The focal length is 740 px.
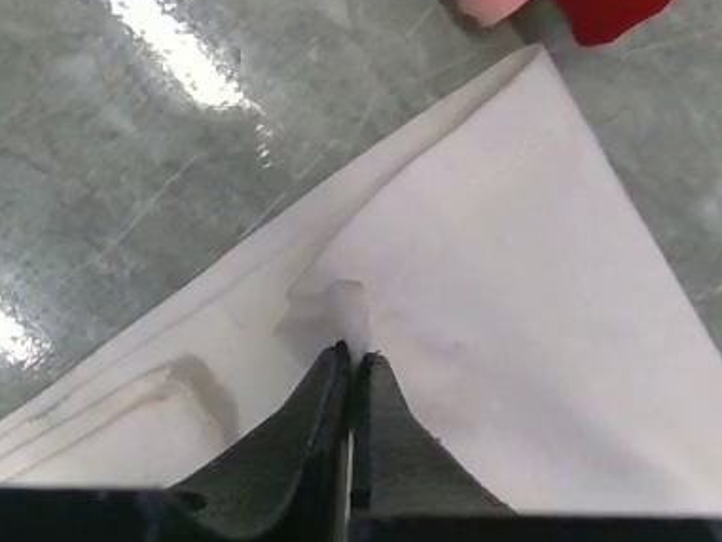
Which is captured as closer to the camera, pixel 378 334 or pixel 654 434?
pixel 378 334

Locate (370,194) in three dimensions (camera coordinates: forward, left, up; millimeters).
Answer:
(201, -3, 21)

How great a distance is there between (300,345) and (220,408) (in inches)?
1.07

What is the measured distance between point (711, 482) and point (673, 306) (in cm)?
6.2

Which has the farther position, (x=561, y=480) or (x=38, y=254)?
(x=561, y=480)

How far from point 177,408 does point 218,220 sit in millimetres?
51

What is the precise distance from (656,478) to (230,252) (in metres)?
0.149

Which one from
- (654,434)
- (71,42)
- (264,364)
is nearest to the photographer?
(71,42)

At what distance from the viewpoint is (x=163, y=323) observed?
0.640ft

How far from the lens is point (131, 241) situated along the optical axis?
19.1 centimetres

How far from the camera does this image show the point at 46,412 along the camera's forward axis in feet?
0.629

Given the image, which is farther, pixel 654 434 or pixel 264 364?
pixel 654 434

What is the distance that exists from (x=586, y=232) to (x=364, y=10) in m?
0.088

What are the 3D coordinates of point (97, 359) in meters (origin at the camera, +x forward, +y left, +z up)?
(0.193, 0.068, -0.023)

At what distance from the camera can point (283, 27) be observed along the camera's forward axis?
19.1 centimetres

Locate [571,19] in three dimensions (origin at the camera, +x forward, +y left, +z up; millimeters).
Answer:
(179, -51, 61)

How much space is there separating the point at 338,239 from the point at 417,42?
57 millimetres

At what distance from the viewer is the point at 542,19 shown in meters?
0.205

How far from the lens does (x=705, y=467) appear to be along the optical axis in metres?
0.235

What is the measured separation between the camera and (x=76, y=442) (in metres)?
0.194

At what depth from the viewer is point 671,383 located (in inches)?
8.96

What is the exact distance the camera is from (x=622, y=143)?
0.707 ft

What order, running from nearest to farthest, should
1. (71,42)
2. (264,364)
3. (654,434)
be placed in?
(71,42) < (264,364) < (654,434)
